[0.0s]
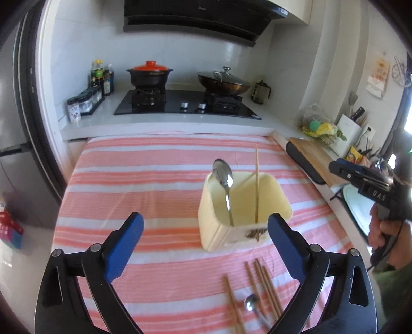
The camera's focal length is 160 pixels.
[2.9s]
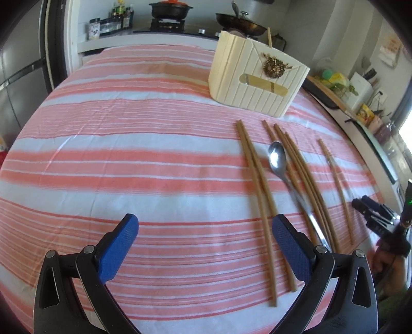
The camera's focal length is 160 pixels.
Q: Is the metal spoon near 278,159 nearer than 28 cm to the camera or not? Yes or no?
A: yes
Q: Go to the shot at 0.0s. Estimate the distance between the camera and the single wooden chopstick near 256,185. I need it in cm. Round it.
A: 35 cm
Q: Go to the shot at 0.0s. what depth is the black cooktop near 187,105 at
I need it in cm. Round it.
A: 72 cm
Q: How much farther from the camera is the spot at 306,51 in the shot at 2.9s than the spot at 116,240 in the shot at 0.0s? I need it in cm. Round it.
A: 57 cm
